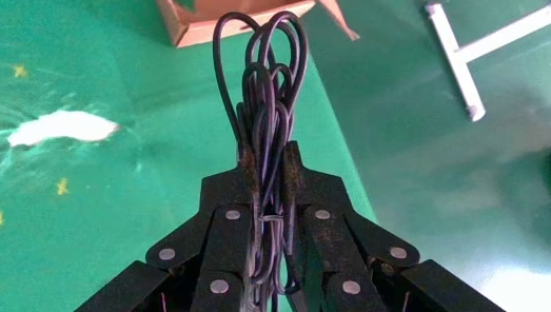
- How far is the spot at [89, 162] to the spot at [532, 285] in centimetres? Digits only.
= 175
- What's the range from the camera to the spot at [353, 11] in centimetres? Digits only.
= 162
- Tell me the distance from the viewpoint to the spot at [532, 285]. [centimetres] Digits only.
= 173
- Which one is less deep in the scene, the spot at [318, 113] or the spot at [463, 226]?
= spot at [318, 113]
